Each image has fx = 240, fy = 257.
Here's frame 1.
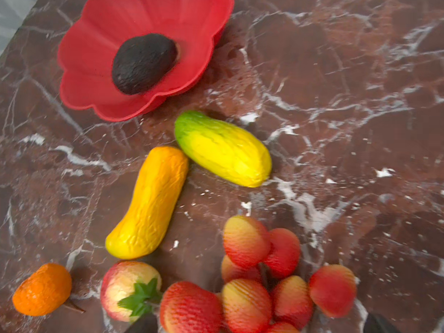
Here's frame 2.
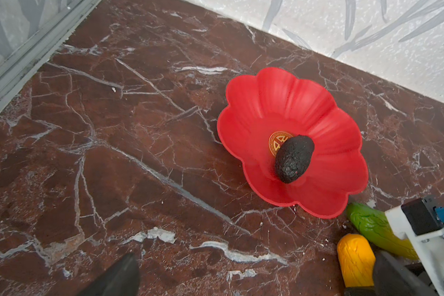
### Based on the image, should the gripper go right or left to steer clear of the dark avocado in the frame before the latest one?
right

